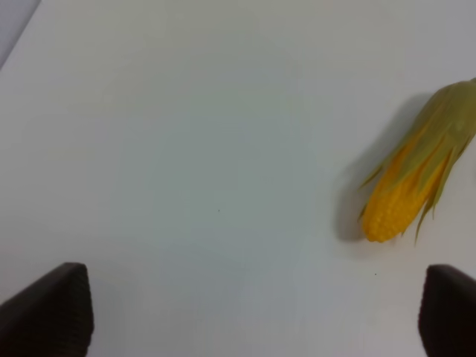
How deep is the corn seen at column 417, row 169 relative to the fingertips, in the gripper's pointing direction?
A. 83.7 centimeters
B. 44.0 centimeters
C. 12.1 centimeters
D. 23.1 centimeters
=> D
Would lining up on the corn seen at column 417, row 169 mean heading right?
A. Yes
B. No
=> A
